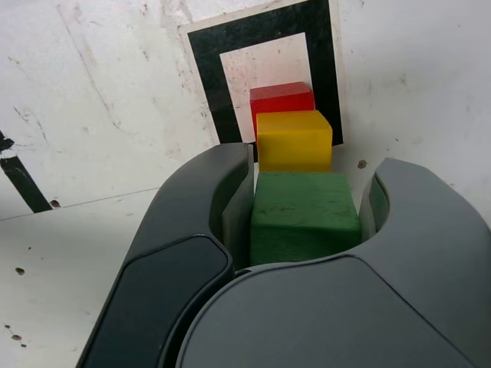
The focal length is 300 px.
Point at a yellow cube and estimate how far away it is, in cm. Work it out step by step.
Pixel: (294, 139)
Opposite edges: (258, 141), (331, 141)
Apparent span = 331 - 258 = 73 px
Actual span ~ 3.8 cm
Depth = focal length * actual span / apparent span = 300 * 3.8 / 73 = 15.6 cm
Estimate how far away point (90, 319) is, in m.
0.356
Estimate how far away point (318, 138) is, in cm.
15.6
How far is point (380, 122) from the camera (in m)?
0.238
